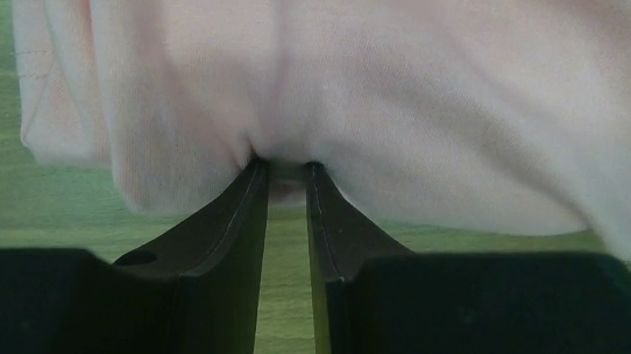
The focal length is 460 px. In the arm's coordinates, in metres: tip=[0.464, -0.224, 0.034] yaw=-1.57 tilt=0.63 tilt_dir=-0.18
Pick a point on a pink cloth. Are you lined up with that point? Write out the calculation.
Pink cloth: pixel (430, 13)
Going straight down, the gripper lands at: (285, 172)
Error right in the image ~ 0.041 m
Error up in the image ~ 0.051 m
Image right, in the arm's axes = (cos(yaw), sin(yaw)) = (cos(-1.57), sin(-1.57)) = (0.001, -1.000)
Image up, in the arm's axes = (-sin(yaw), cos(yaw)) = (1.000, 0.001)
Move = error right * image right + error up * image up = 0.041 * (0.001, -1.000) + 0.051 * (1.000, 0.001) = (0.051, -0.041) m
New position = tip + move = (0.464, -0.224) + (0.051, -0.041) = (0.515, -0.265) m
Length of the move = sqrt(0.051**2 + (-0.041)**2) = 0.065 m
Lined up (within 0.02 m)? 0.065 >= 0.02, so no
